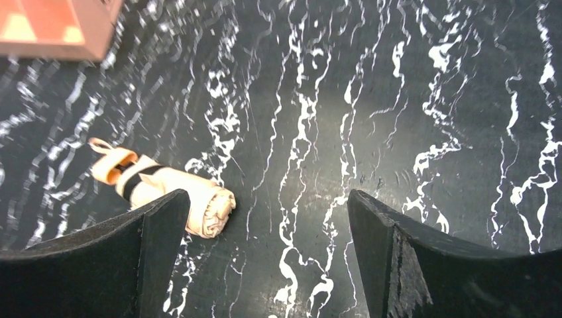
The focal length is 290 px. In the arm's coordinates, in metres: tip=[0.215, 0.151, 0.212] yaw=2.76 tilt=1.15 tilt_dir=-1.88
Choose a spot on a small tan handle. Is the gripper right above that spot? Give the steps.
Small tan handle: at (120, 156)
Going straight down, the gripper lands at: (299, 222)
Error right in the image ~ -0.223 m
Error up in the image ~ 0.084 m
Image right, in the arm's axes = (cos(yaw), sin(yaw)) = (cos(2.76), sin(2.76)) = (-0.928, 0.372)
Image up, in the arm's axes = (-sin(yaw), cos(yaw)) = (-0.372, -0.928)
Move = error right * image right + error up * image up = -0.223 * (-0.928, 0.372) + 0.084 * (-0.372, -0.928) = (0.176, -0.161) m
New position = tip + move = (0.215, 0.151) + (0.176, -0.161) = (0.391, -0.010) m
Distance to move = sqrt(0.176**2 + (-0.161)**2) = 0.239 m
Lined up (within 0.02 m)? 0.239 >= 0.02, so no
